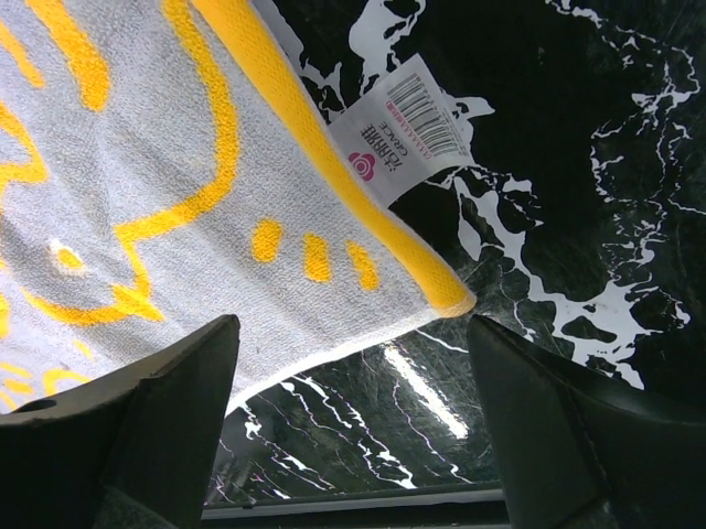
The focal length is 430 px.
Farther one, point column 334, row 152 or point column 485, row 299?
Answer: point column 485, row 299
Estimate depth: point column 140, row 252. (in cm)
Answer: 17.7
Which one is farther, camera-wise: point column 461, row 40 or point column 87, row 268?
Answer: point column 87, row 268
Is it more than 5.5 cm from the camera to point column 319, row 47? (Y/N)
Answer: Y
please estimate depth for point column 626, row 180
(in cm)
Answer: 11.5
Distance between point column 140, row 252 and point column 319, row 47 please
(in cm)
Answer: 11.4
